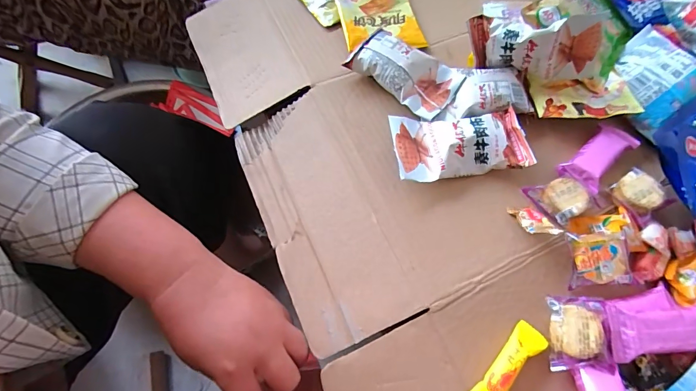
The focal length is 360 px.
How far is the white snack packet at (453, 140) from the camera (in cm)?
38.0
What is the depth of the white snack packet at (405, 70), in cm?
41.8
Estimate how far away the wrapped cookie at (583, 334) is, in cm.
31.1
